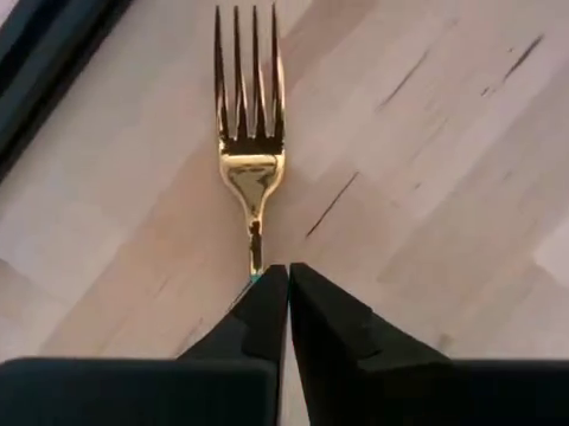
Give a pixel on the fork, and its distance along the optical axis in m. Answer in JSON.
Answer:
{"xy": [248, 118], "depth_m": 0.145}

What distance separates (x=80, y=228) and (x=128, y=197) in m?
0.024

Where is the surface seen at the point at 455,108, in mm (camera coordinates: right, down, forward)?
(65, -40, 152)

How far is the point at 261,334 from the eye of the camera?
6.5 centimetres

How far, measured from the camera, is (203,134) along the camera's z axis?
14.6cm

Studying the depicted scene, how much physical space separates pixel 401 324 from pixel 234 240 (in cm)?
7.7

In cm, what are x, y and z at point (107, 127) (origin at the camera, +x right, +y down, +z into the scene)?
(-6.8, -3.3, 14.2)

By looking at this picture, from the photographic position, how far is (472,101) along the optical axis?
153 mm

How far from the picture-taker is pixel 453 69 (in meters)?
0.151

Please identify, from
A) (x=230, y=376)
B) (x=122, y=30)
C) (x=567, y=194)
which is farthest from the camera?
(x=567, y=194)

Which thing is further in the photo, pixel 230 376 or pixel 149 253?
pixel 149 253

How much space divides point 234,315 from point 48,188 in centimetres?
11.3

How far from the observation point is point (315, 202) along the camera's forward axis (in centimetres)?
15.3

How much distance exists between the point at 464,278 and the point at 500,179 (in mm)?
42

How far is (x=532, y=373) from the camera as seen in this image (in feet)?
0.118

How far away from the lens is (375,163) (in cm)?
15.3

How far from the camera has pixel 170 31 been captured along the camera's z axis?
140 millimetres

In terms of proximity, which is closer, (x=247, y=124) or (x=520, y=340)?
(x=247, y=124)
